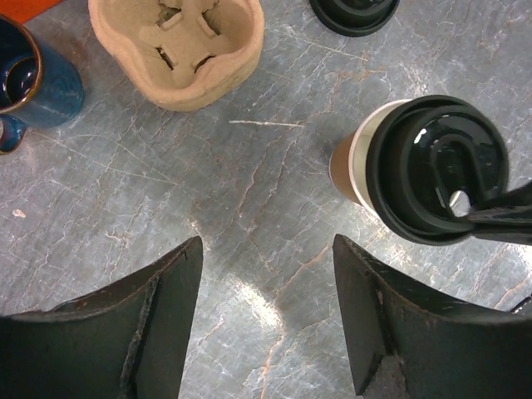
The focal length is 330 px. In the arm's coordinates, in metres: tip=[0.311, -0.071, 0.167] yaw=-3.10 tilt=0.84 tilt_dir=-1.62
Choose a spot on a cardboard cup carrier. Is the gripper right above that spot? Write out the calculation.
Cardboard cup carrier: at (179, 50)
Going straight down, the gripper lands at: (254, 213)
Gap right in the picture ≈ -0.060 m
Gap up in the picture ≈ 0.135 m
Picture right, in the arm's axes = (cos(yaw), sin(yaw)) = (cos(-3.10), sin(-3.10)) = (-0.999, -0.042)
Picture up, in the arm's axes = (-sin(yaw), cos(yaw)) = (0.042, -0.999)
Move = gap right * picture right + gap up * picture up = -0.060 * (-0.999, -0.042) + 0.135 * (0.042, -0.999) = (0.066, -0.132) m
New position = tip + move = (0.311, -0.071) + (0.066, -0.132) = (0.377, -0.203) m
Distance to move = sqrt(0.066^2 + (-0.132)^2) = 0.148 m
Lined up (within 0.02 m)? 0.148 >= 0.02, so no
